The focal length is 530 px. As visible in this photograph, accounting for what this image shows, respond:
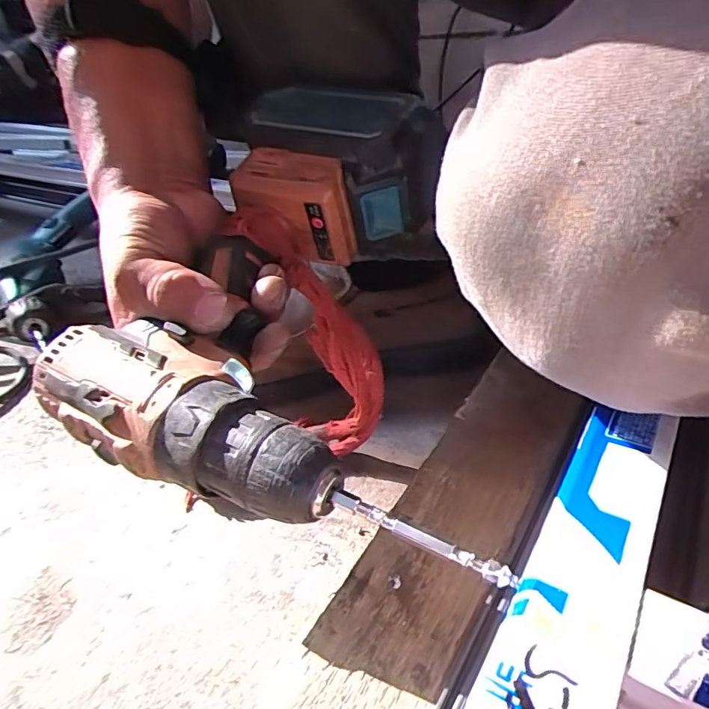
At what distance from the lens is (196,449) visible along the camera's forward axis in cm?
20.6

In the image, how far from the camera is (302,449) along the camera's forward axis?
200 mm

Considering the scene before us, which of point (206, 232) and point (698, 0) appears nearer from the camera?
point (698, 0)

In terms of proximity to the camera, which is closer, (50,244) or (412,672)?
(412,672)

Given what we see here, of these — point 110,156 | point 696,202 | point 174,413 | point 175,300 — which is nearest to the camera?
point 696,202

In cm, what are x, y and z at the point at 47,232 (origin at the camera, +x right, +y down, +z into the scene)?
(-29.1, -11.6, 50.1)

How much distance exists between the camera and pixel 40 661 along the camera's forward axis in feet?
0.828

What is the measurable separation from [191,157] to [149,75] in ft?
0.167

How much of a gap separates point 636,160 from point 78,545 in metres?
0.333

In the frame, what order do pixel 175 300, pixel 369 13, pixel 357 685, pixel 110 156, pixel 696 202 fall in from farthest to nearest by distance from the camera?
pixel 369 13, pixel 110 156, pixel 175 300, pixel 357 685, pixel 696 202

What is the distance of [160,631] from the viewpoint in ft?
0.854

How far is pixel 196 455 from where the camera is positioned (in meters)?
0.207

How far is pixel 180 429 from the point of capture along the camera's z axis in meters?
0.209

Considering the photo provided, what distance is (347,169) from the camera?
11.35 inches

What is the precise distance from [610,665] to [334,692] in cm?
9.9

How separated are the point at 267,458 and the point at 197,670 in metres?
0.122

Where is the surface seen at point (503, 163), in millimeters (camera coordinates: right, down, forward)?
(45, -58, 160)

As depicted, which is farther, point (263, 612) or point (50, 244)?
point (50, 244)

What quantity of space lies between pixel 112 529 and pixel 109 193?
0.195 m

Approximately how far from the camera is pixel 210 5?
328 mm

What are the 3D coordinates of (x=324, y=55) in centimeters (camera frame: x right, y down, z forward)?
(-1.9, -18.8, 33.3)

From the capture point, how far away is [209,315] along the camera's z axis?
243 millimetres

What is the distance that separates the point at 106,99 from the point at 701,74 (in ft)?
0.903
